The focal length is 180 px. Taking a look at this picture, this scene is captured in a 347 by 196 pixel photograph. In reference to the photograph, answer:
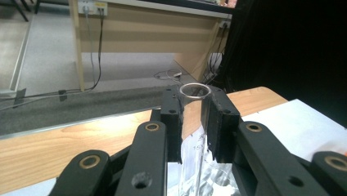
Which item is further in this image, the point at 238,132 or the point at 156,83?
the point at 156,83

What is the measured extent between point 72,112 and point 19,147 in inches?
43.30

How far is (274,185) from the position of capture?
4.7 cm

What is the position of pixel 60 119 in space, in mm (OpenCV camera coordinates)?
(-748, 144, 1168)

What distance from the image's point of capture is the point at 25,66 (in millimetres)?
1578

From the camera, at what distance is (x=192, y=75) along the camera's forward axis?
78.64 inches

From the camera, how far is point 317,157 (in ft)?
0.200

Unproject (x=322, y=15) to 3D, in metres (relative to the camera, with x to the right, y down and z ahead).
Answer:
(0.799, -0.439, 0.942)

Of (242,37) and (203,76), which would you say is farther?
(203,76)

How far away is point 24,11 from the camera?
276.8 centimetres

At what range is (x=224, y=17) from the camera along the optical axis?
1.613 m

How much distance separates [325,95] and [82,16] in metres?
1.521

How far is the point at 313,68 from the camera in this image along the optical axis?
1002 mm

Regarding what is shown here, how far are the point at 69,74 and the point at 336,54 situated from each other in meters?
1.912

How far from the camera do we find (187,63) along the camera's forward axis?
2.056m

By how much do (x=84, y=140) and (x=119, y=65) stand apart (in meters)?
1.759

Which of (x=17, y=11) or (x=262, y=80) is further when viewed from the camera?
(x=17, y=11)

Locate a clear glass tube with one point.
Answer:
[195,123]
